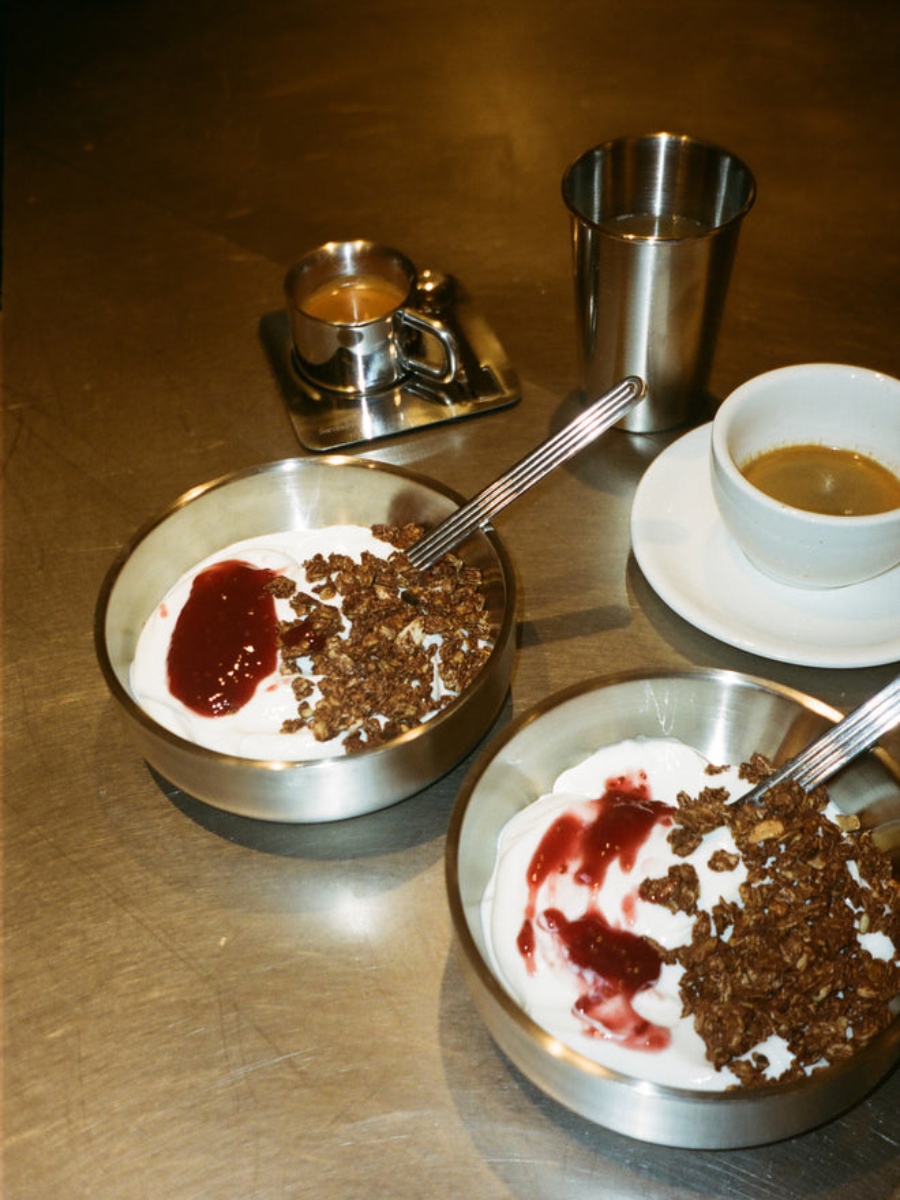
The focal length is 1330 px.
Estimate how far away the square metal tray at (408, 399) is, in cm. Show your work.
Edge pixels: (280, 395), (497, 337)
Physical span ~ 10.0 cm
Apparent span = sqrt((497 - 280)**2 + (395 - 337)**2) = 225 px
Depth = focal length * physical span / apparent span = 1330 * 10.0 / 225 = 59.1 cm
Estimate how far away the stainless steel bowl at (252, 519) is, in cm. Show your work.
Edge pixels: (93, 637), (517, 637)
Physical span ~ 14.5 cm
Apparent span = 517 - 93 = 424 px
Depth = focal length * physical span / apparent span = 1330 * 14.5 / 424 = 45.5 cm
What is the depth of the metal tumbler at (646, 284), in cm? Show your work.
Edge pixels: (695, 138), (622, 429)
Physical span ~ 12.5 cm
Apparent span = sqrt((695 - 622)**2 + (429 - 138)**2) = 300 px
Depth = focal length * physical span / apparent span = 1330 * 12.5 / 300 = 55.4 cm
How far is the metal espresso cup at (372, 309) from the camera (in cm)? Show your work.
Edge pixels: (290, 335), (453, 336)
Physical span ~ 7.3 cm
Apparent span = sqrt((453 - 290)**2 + (336 - 335)**2) = 163 px
Depth = focal length * physical span / apparent span = 1330 * 7.3 / 163 = 59.6 cm
